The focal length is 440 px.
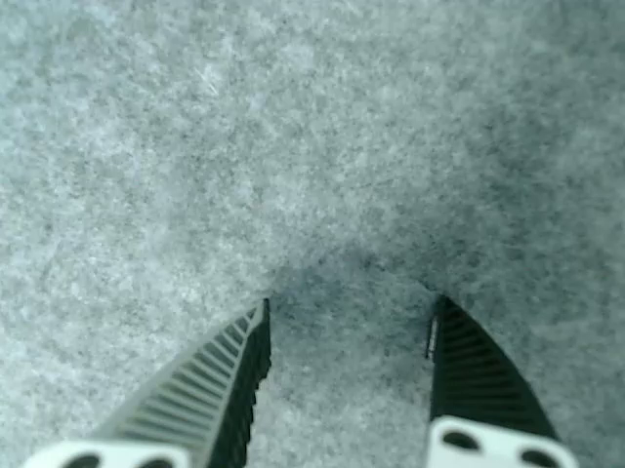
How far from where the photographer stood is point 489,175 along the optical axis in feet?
0.36

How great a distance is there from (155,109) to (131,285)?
4.9cm

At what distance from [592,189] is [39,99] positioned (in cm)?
14.0

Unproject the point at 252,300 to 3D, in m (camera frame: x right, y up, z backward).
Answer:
(-0.014, -0.020, -0.123)

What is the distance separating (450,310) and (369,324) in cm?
2.3

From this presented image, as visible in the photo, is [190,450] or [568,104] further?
[568,104]

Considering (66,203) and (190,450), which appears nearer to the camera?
(190,450)

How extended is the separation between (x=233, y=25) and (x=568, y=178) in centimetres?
8.9

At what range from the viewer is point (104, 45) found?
108 mm

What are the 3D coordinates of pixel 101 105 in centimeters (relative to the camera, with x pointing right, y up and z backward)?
(-5.1, 3.1, -11.2)

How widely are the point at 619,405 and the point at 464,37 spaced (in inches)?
4.31

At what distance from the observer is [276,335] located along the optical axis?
4.97 inches

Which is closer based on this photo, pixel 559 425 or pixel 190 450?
pixel 190 450

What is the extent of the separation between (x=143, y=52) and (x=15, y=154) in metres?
0.04

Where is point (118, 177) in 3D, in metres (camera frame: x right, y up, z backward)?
(-0.048, 0.013, -0.117)

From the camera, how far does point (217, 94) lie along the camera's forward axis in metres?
0.11

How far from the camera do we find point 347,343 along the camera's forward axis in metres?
0.12

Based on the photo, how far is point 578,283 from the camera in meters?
0.12

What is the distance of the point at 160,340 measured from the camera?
0.421 feet

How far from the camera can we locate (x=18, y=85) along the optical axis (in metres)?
0.11

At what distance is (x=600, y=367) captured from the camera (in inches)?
4.79
